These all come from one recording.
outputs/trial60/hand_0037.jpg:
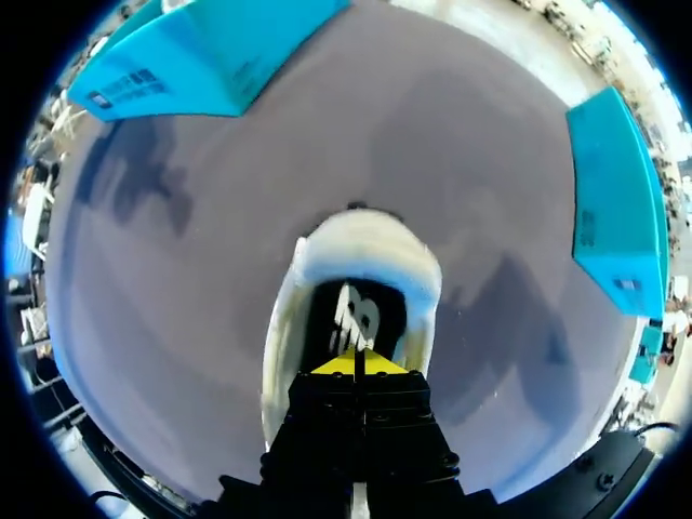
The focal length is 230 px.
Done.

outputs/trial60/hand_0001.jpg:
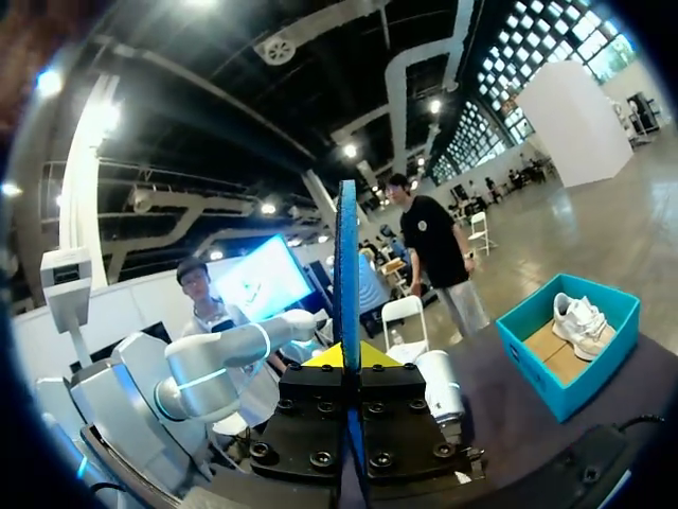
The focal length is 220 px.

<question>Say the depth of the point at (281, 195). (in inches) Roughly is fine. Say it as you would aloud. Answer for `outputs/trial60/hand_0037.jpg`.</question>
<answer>seven inches</answer>
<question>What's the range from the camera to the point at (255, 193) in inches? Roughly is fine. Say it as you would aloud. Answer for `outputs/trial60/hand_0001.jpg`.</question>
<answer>two hundred thirty-one inches</answer>
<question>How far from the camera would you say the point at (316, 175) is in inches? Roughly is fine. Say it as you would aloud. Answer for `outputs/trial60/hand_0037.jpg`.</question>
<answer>seven inches</answer>
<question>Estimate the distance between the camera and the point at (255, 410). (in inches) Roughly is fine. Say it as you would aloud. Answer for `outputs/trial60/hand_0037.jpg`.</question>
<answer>six inches</answer>
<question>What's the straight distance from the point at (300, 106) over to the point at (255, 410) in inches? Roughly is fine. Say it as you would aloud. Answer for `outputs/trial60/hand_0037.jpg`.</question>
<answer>eleven inches</answer>
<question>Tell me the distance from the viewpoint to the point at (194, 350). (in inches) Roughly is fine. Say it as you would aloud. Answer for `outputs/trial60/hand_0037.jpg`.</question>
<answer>six inches</answer>
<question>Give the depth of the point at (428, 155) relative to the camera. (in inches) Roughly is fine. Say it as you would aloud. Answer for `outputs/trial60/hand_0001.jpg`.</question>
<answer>two hundred eighty-five inches</answer>
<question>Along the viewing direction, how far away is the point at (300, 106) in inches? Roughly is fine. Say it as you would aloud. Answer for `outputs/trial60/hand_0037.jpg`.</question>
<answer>seven inches</answer>
